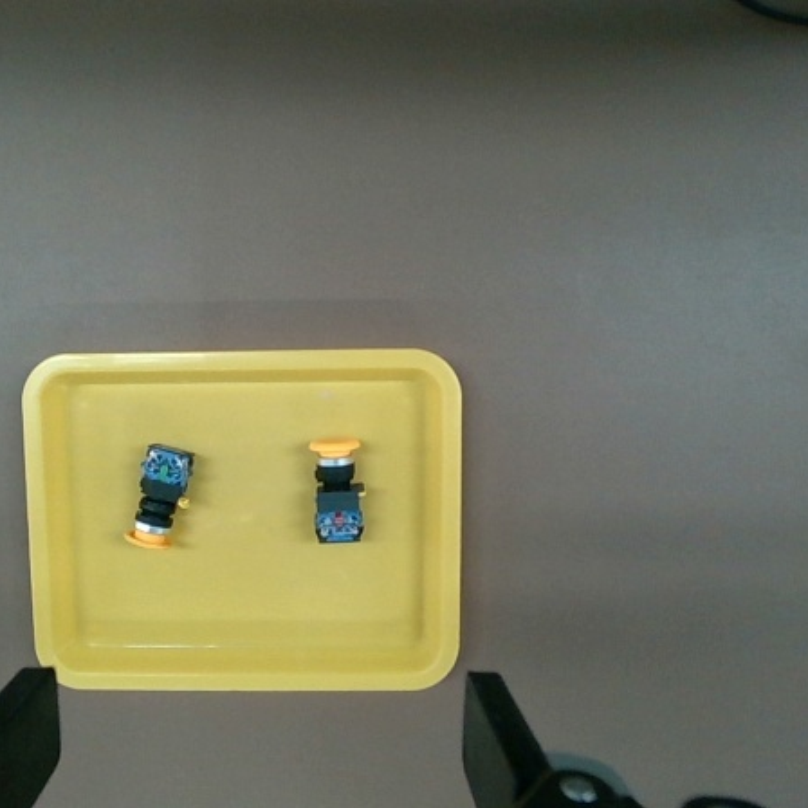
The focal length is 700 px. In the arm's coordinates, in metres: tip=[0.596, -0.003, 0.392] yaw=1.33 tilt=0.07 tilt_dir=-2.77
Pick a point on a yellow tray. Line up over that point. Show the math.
Yellow tray: pixel (247, 605)
Going straight down, the gripper lands at: (317, 483)
Offset right in the picture: about -0.058 m
Offset up in the picture: about -0.100 m
Picture right, in the arm's axes = (cos(yaw), sin(yaw)) = (cos(1.33), sin(1.33)) = (0.238, 0.971)
Picture up, in the arm's axes = (-sin(yaw), cos(yaw)) = (-0.971, 0.238)
Move = offset right * picture right + offset up * picture up = -0.058 * (0.238, 0.971) + (-0.100) * (-0.971, 0.238) = (0.083, -0.080) m
New position = tip + move = (0.596, -0.003) + (0.083, -0.080) = (0.679, -0.083) m
Length of the move = sqrt(0.083^2 + (-0.080)^2) = 0.115 m
Lined up to begin with (within 0.02 m)? 0.115 >= 0.02, so no
